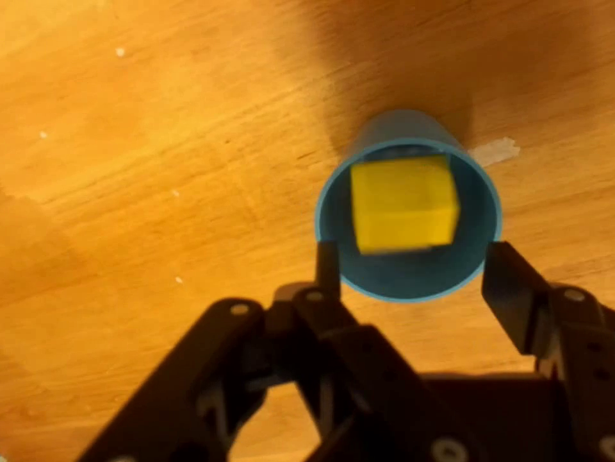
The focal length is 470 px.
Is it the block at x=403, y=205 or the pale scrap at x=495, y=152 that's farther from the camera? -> pale scrap
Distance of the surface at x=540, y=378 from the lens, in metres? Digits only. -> 0.095
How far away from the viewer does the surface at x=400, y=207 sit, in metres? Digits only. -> 0.195
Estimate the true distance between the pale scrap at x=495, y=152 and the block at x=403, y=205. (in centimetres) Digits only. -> 10.2
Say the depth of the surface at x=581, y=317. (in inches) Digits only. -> 4.3
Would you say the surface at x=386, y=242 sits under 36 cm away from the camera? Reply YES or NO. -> YES
